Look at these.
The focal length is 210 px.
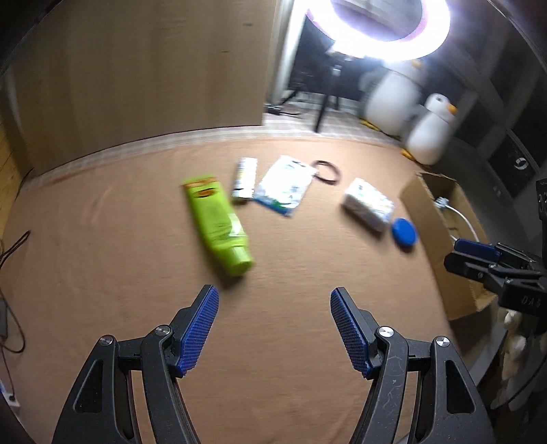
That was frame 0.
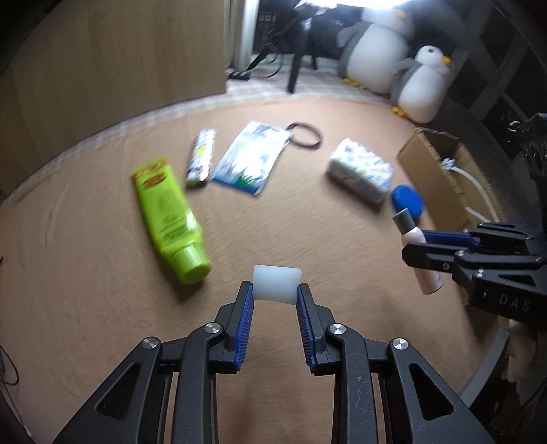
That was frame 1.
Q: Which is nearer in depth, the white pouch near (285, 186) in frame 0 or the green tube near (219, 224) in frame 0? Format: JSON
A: {"value": "green tube"}
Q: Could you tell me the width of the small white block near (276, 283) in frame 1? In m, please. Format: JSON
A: {"value_m": 0.026}
